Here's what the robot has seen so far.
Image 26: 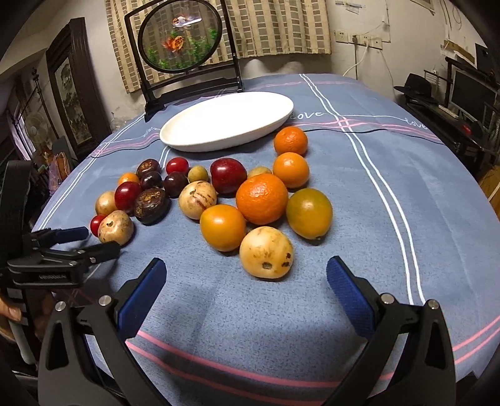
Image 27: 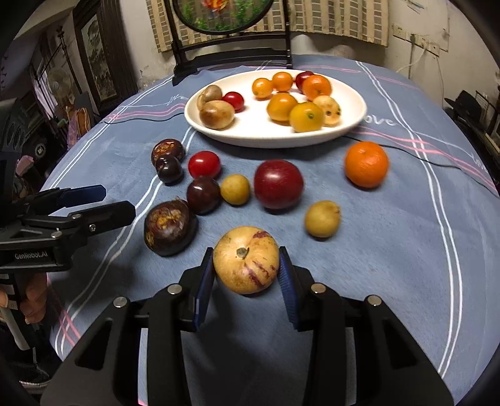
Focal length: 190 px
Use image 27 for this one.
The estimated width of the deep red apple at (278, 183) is 3.6 centimetres.
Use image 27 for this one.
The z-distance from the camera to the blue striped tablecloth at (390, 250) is 11.5 centimetres.
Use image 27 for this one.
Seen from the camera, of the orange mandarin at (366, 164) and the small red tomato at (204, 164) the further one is the small red tomato.
